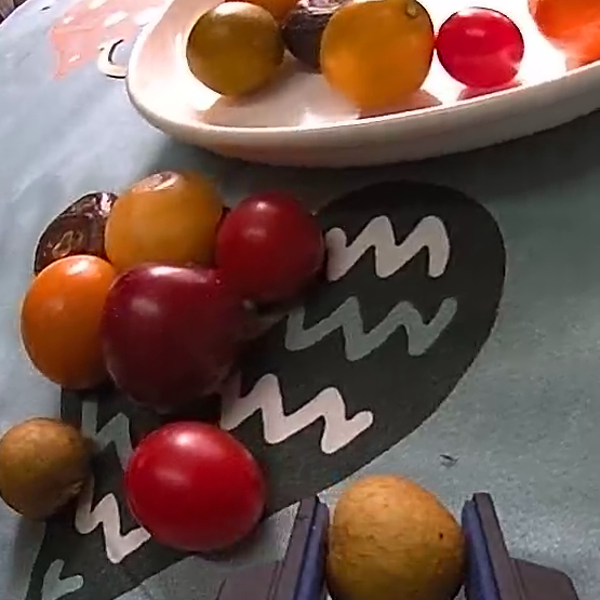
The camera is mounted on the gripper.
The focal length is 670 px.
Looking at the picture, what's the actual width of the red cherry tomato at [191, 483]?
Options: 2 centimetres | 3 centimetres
3 centimetres
